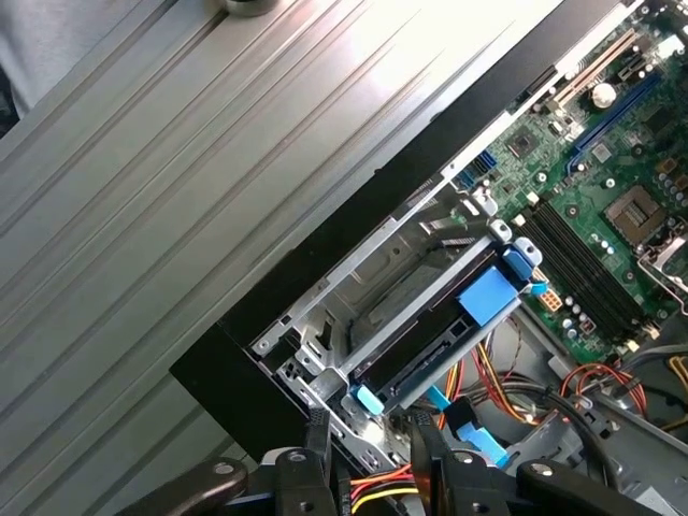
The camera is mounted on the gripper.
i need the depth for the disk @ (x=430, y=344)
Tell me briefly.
The disk @ (x=430, y=344) sits about 22.6 cm away.
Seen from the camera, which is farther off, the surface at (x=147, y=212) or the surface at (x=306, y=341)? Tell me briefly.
The surface at (x=147, y=212) is the farther one.
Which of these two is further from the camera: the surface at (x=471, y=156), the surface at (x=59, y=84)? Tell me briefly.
The surface at (x=59, y=84) is farther.
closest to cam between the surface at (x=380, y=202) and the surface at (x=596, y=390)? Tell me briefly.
The closer one is the surface at (x=380, y=202).
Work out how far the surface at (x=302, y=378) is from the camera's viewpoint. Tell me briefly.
I'd estimate 22.2 cm.
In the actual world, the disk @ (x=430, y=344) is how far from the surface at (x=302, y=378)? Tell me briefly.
About 7.0 cm apart.
